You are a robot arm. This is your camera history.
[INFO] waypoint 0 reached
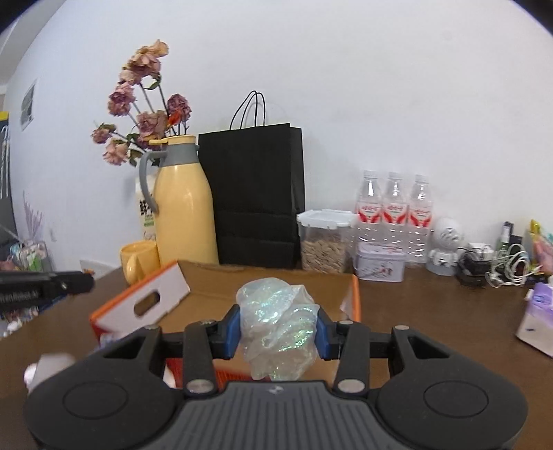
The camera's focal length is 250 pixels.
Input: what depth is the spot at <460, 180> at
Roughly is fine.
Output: 0.50 m.
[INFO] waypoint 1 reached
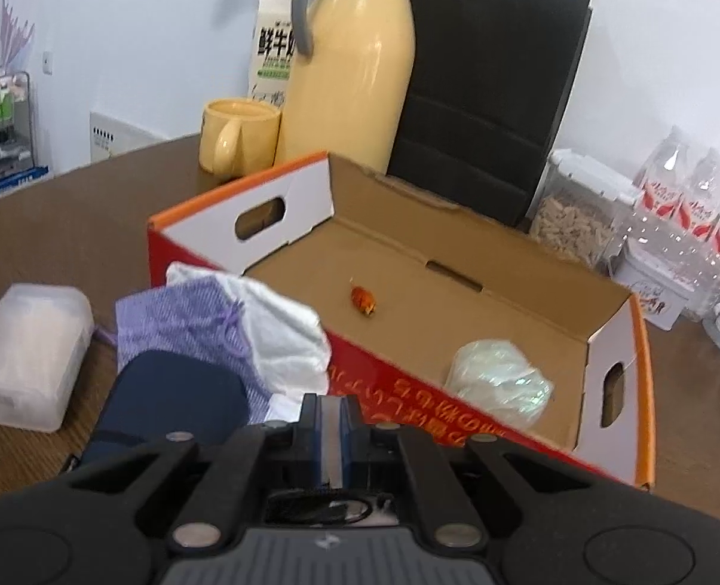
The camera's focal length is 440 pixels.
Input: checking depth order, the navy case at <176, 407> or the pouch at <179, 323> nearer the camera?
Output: The navy case.
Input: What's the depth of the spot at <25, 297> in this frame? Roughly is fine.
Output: 0.22 m.
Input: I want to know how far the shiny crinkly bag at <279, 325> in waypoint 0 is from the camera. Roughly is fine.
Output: 0.12 m.
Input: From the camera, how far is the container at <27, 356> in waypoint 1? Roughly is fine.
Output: 0.19 m.
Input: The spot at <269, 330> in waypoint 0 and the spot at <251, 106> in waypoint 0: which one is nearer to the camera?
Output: The spot at <269, 330> in waypoint 0.
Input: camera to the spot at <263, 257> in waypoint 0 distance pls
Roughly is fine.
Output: 0.61 m.
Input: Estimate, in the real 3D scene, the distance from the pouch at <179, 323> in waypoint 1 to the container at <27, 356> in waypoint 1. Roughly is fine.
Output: 0.09 m.
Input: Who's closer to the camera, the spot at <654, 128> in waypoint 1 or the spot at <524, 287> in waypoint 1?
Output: The spot at <524, 287> in waypoint 1.
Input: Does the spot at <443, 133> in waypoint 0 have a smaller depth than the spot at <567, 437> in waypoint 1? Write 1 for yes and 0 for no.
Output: 0
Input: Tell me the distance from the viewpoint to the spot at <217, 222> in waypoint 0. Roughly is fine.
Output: 0.63 m.
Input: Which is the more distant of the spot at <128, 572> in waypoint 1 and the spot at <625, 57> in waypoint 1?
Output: The spot at <625, 57> in waypoint 1.
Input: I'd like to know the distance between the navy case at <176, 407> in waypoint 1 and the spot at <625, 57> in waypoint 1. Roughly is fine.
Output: 0.64 m.
